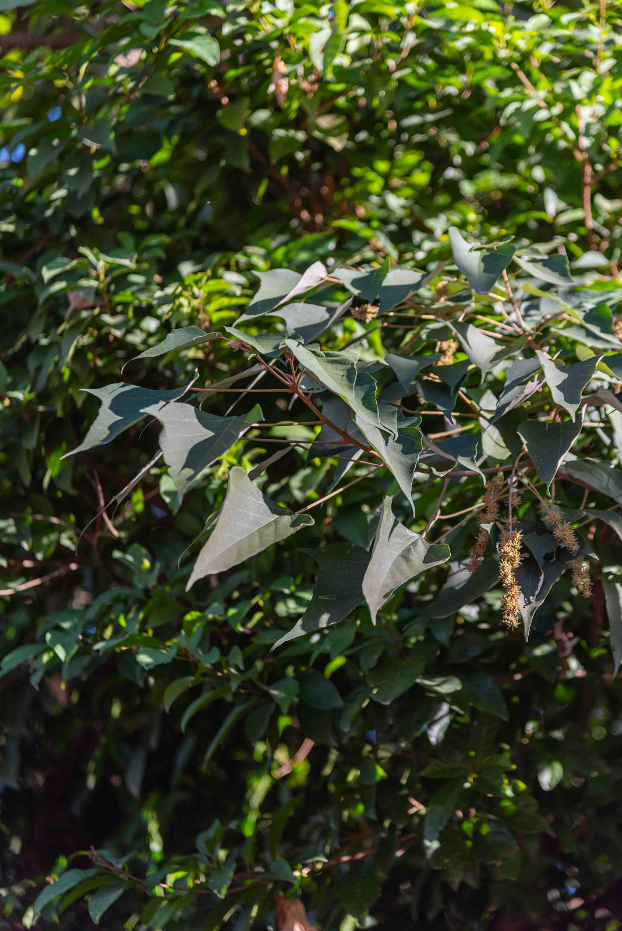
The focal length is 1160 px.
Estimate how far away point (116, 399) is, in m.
0.852
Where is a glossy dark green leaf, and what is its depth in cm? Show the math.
Pixel: (122, 411)
Endpoints: (65, 454), (184, 386)
Size in pixels = √((184 - 65)² + (454 - 386)²) = 137 px
Physical size ≈ 10.0 cm
Depth = focal length · physical size / size in pixels = 1160 · 10.0 / 137 = 84.7 cm
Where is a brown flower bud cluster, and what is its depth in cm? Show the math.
Pixel: (509, 575)
Endpoints: (509, 530), (511, 626)
Size in pixels = √((511 - 509)² + (626 - 530)²) = 96 px
Physical size ≈ 7.4 cm
Depth = focal length · physical size / size in pixels = 1160 · 7.4 / 96 = 89.4 cm
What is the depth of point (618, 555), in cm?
118.4
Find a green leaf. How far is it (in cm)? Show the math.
Pixel: (244, 527)
Endpoints: (187, 586), (273, 501)
Size in pixels = √((273 - 187)² + (586 - 501)²) = 121 px
Physical size ≈ 8.8 cm
Depth = focal length · physical size / size in pixels = 1160 · 8.8 / 121 = 84.4 cm
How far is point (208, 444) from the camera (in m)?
0.817
